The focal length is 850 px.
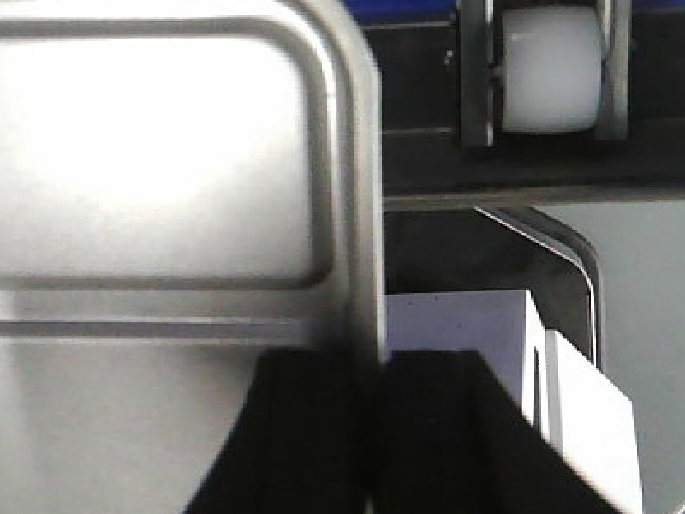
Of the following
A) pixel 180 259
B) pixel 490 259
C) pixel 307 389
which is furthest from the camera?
pixel 490 259

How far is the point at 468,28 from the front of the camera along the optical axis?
0.673 ft

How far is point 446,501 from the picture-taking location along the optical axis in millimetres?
85

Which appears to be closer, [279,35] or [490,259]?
[279,35]

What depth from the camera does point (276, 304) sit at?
13.0 centimetres

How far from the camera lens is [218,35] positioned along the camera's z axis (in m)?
0.11

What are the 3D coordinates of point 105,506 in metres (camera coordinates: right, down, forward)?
(-0.041, 0.043, 0.153)

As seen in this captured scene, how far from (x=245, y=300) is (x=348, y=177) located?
0.091ft

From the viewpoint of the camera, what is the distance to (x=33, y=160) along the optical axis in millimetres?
128

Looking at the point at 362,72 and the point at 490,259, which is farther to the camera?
the point at 490,259

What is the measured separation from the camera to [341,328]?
124mm

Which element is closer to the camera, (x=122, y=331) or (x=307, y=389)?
(x=307, y=389)

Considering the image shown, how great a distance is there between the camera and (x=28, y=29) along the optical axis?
0.12 meters

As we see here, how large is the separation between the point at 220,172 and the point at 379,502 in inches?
2.30

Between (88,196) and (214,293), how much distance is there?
0.03 m

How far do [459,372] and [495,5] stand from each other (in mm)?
126

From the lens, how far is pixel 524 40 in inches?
7.98

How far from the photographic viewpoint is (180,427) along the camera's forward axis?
145 mm

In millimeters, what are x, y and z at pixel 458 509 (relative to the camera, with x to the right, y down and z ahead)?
(11, 24, 84)

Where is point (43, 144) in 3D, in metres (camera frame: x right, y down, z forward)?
(-0.045, -0.017, 0.127)

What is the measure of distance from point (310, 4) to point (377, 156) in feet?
0.07

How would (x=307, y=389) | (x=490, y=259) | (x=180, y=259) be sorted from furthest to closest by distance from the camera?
(x=490, y=259) → (x=180, y=259) → (x=307, y=389)
